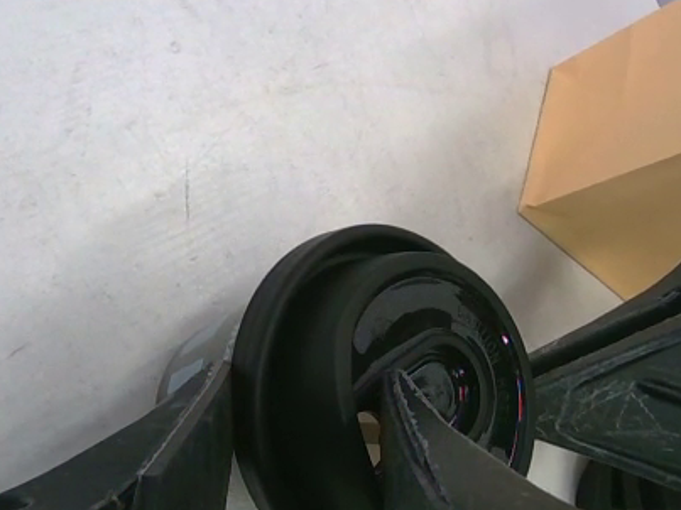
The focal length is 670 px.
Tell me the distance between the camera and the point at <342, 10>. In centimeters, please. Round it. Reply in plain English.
The z-distance from the camera to the point at <342, 10> is 31 centimetres.

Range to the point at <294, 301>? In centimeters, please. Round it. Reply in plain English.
In camera coordinates, the point at <294, 301> has a depth of 14 centimetres.

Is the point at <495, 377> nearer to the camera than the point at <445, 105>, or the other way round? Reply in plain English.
Measured from the camera, the closer of the point at <445, 105> and the point at <495, 377> is the point at <495, 377>.

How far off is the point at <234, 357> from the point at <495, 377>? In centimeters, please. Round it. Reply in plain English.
Straight-line distance, the point at <495, 377> to the point at <234, 357>: 7 centimetres.

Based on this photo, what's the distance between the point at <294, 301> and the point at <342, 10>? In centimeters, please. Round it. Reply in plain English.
A straight line from the point at <294, 301> to the point at <342, 10> would be 21 centimetres long.

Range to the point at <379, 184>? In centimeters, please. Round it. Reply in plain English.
From where the picture was taken, the point at <379, 184> is about 30 centimetres away.

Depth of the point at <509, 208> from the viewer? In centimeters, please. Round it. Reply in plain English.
The distance between the lens and the point at <509, 208> is 35 centimetres.

